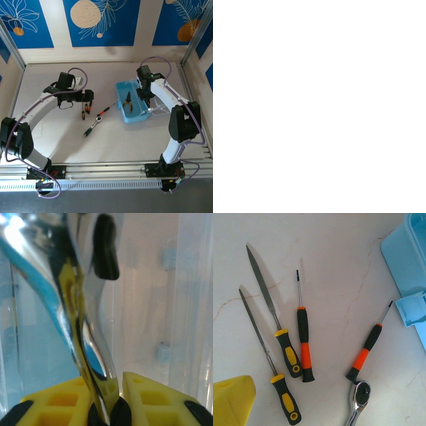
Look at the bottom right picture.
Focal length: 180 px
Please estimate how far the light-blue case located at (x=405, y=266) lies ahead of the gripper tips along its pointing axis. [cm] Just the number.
20.4

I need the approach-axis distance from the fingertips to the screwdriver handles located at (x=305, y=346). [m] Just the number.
0.114

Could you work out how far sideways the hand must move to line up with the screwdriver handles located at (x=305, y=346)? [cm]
left by 4.5

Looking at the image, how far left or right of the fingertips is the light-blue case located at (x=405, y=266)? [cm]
right by 9.7

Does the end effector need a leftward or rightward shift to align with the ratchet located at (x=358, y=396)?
right

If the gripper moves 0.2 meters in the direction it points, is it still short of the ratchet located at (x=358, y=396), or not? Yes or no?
No

